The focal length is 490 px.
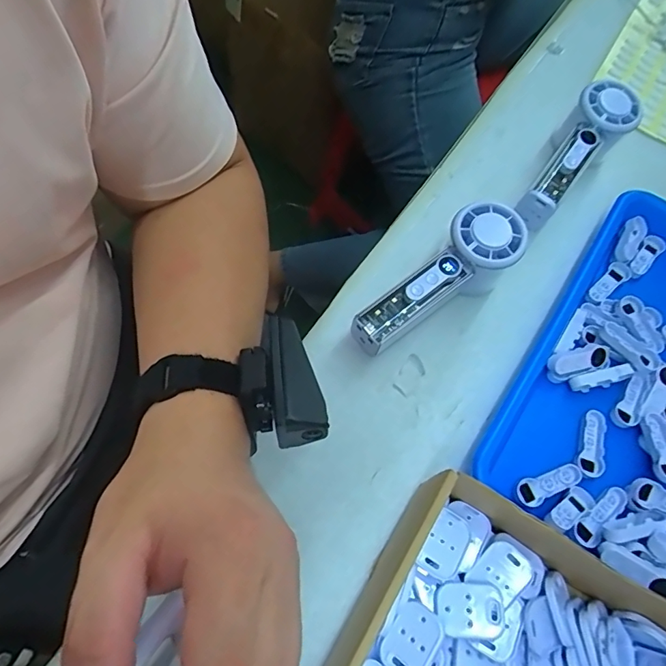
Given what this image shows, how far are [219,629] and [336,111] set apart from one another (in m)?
1.06

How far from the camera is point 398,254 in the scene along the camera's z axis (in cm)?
41.9

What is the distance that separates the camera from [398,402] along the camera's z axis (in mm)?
370

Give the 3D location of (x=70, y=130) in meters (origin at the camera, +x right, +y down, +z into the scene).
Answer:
(-0.113, -0.087, 0.209)

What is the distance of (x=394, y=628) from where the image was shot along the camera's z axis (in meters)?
0.28

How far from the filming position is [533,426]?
1.213 ft

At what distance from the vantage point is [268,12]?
1113 mm

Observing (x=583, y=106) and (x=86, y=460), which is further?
(x=583, y=106)

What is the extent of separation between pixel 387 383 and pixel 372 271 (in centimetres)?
10.0

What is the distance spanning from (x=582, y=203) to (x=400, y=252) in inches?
10.98

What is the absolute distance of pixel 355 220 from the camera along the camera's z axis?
1.19 meters

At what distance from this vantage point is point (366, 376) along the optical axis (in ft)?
1.24

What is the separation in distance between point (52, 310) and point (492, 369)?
12.30 inches

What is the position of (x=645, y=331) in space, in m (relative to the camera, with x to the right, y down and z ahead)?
(0.253, -0.001, 0.395)

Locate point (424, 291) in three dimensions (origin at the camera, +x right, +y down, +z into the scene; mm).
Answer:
(66, -31, 355)

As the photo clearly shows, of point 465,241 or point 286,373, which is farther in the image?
point 465,241

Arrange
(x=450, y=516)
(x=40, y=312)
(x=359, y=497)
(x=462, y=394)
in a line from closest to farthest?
(x=40, y=312) → (x=450, y=516) → (x=359, y=497) → (x=462, y=394)

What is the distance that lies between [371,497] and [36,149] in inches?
11.01

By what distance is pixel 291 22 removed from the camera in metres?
1.10

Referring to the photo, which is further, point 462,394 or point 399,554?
point 462,394

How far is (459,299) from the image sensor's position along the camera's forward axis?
40.5 cm

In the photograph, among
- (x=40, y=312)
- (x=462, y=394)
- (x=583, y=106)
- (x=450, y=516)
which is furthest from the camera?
(x=583, y=106)

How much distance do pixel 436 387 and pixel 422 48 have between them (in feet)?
1.92
